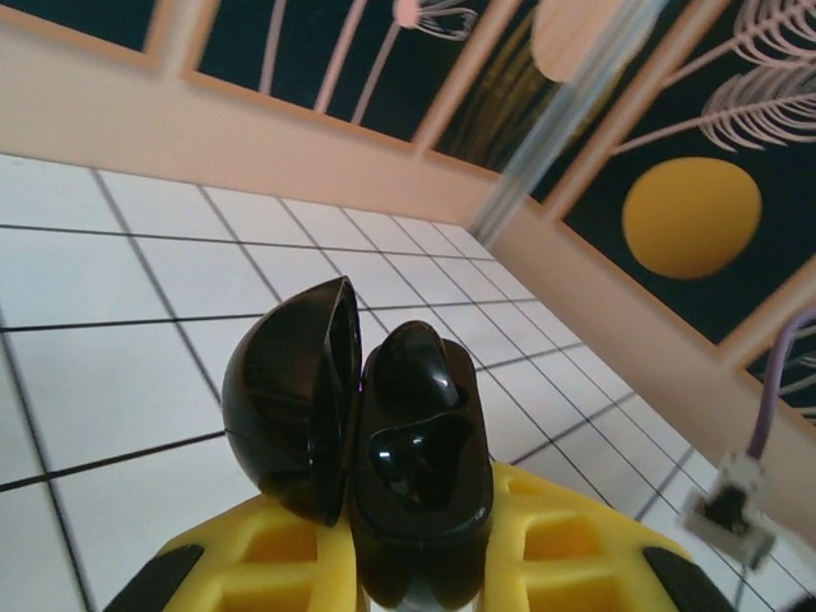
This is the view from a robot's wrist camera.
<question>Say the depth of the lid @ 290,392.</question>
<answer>About 6.5 centimeters.</answer>
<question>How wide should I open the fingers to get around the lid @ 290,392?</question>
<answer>About 1.9 centimeters.</answer>
